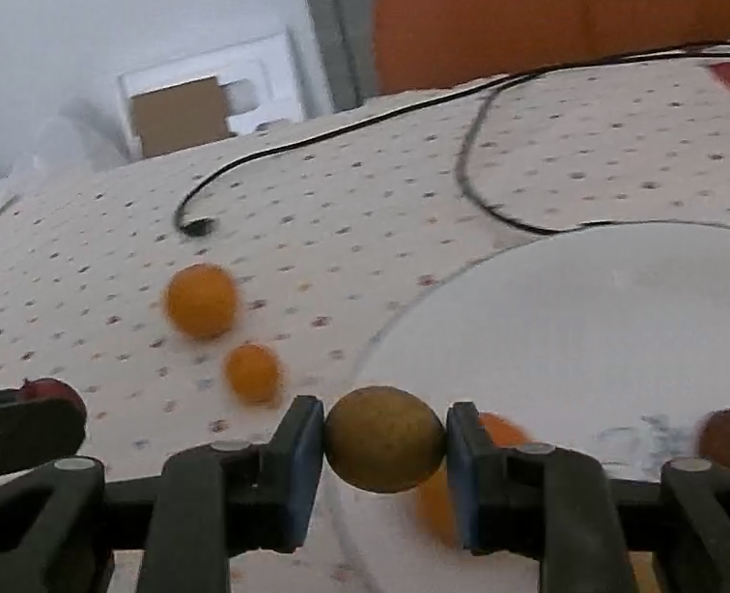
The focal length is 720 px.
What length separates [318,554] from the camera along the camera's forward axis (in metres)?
0.24

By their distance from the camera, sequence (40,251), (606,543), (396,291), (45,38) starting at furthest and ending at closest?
(45,38)
(40,251)
(396,291)
(606,543)

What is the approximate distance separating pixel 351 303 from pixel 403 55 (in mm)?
398

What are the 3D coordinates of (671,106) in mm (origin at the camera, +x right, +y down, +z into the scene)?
(213, -130, 456)

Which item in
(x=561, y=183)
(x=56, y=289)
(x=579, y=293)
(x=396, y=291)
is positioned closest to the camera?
(x=579, y=293)

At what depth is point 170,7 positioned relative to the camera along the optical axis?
1639 millimetres

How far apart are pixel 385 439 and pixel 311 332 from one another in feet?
0.71

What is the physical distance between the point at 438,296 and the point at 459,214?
0.13m

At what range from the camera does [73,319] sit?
1.324 ft

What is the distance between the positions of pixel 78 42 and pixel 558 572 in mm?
1900

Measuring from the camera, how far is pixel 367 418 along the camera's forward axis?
5.09 inches

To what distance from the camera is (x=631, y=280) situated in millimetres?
281

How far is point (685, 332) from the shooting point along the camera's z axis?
0.872 feet

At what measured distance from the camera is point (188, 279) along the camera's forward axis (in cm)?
34.6

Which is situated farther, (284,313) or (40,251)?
(40,251)

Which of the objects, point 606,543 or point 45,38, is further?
point 45,38

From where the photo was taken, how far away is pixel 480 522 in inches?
3.78

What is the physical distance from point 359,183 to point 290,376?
18.1 centimetres

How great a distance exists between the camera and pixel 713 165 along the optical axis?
0.38m

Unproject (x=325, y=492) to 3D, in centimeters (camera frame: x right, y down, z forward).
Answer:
(-1.5, 7.3, 26.4)

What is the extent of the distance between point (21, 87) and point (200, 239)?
1611 millimetres

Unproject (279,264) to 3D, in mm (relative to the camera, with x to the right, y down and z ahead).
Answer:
(-48, -18, 403)

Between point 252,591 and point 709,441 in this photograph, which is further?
point 252,591
